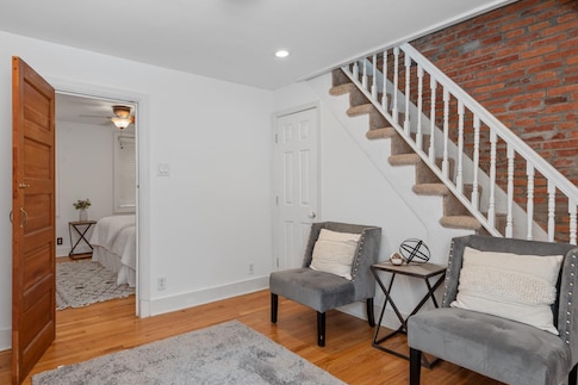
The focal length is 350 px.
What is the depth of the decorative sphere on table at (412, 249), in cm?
278.9
